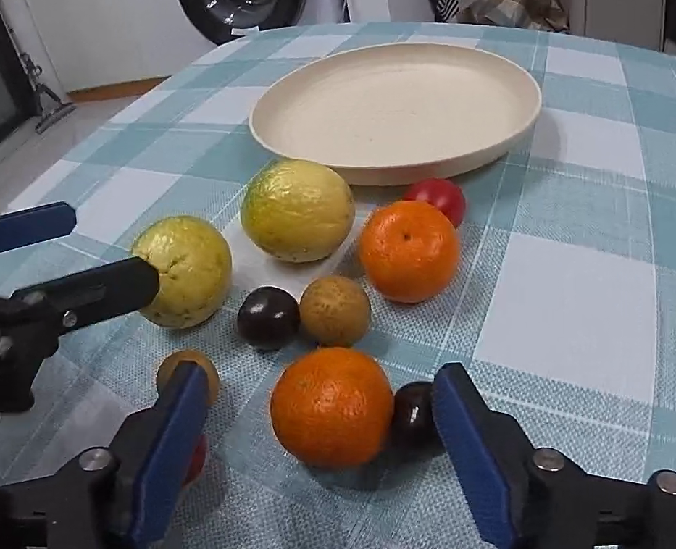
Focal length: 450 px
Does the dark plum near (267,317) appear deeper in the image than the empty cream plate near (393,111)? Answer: no
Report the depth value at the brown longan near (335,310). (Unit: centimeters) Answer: 16.4 centimeters
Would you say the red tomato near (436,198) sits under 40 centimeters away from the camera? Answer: yes
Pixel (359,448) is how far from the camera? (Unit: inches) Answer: 4.9 inches
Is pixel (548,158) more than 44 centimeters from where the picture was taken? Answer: no
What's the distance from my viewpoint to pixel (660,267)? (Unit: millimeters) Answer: 173 millimeters
